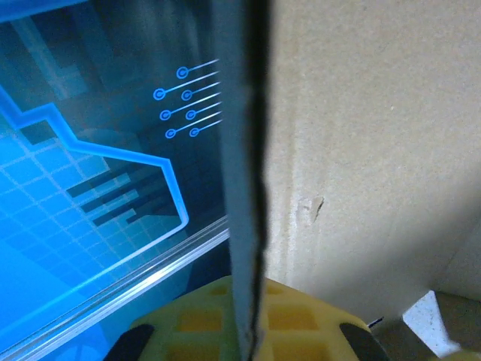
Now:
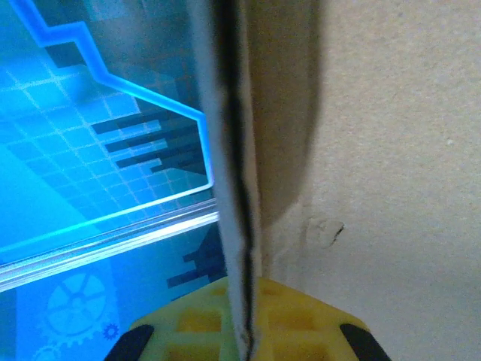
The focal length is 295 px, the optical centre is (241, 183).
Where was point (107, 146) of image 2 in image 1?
[82, 207]
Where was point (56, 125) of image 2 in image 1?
[33, 196]
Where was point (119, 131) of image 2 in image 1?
[93, 190]
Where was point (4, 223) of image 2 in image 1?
out of view
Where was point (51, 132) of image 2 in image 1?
[29, 205]
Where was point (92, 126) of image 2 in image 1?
[67, 191]
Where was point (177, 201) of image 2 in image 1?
[156, 248]
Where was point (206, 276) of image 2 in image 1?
hidden
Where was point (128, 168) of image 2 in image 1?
[105, 225]
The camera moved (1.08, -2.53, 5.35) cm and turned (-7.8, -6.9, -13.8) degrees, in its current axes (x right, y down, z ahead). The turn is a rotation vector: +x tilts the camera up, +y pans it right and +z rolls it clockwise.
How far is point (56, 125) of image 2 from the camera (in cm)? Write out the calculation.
Match in image 1: (33, 196)
Lens distortion: small
Corrected for the turn = (33, 196) rotated by (7.8, 6.9, 13.8) degrees = (87, 113)
Parallax in x = 87 - 56 = 31 px
Pixels from centre = 87 - 241 = -154 px
Depth = (focal length * move right - pixels from centre * move ahead) / parallax = (295 * 1.08 - (-154) * 5.35) / 31 = (318.6 - (-823.9)) / 31 = 1142.5 / 31 = 36.9 cm
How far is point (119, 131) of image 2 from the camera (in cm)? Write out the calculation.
Match in image 1: (93, 190)
Lens distortion: small
Corrected for the turn = (93, 190) rotated by (7.8, 6.9, 13.8) degrees = (140, 121)
Parallax in x = 140 - 119 = 21 px
Pixels from centre = 140 - 241 = -101 px
Depth = (focal length * move right - pixels from centre * move ahead) / parallax = (295 * 1.08 - (-101) * 5.35) / 21 = (318.6 - (-540.35)) / 21 = 858.95 / 21 = 40.9 cm
